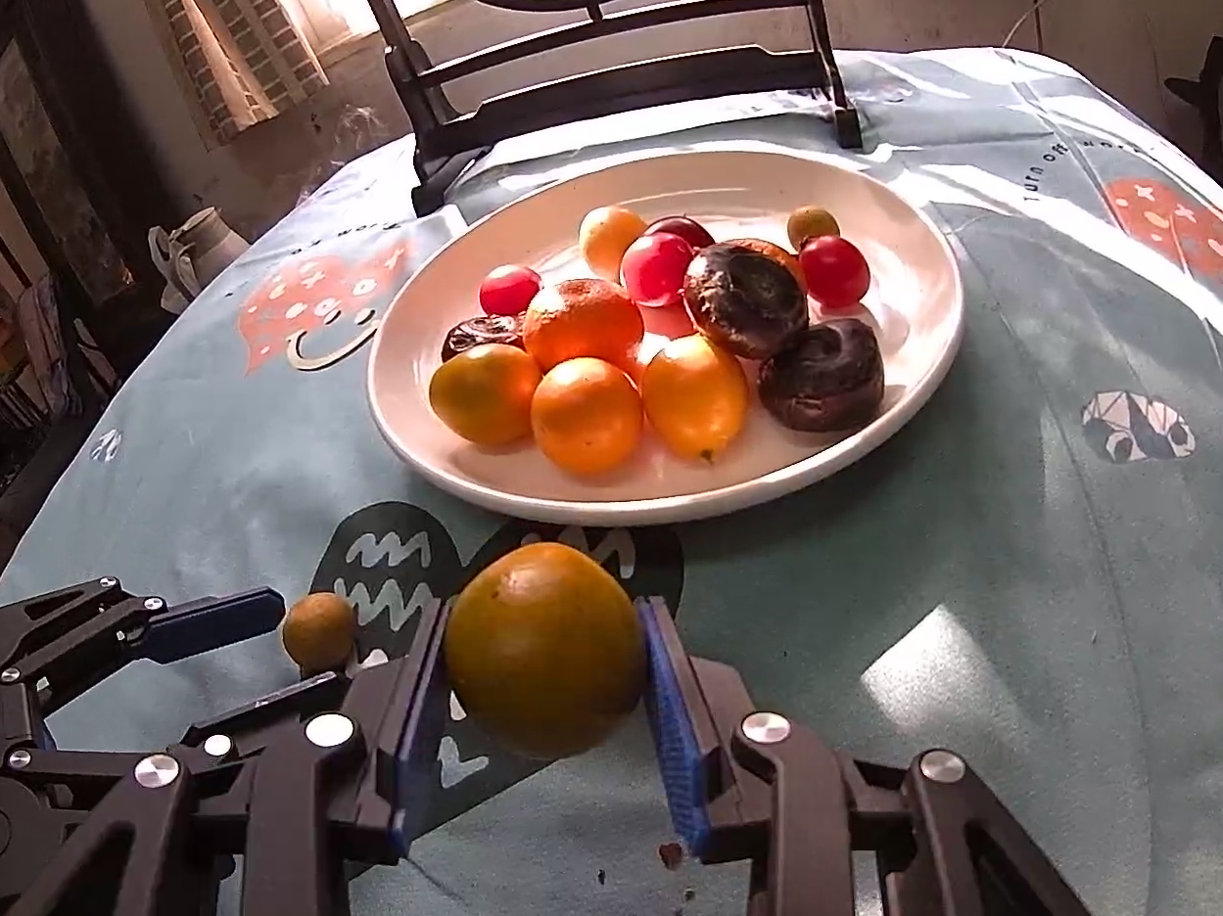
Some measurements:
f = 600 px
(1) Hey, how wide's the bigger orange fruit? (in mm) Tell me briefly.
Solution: Probably around 37 millimeters.
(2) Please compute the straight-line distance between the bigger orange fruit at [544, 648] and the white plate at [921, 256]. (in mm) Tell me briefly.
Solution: Approximately 221 millimeters.
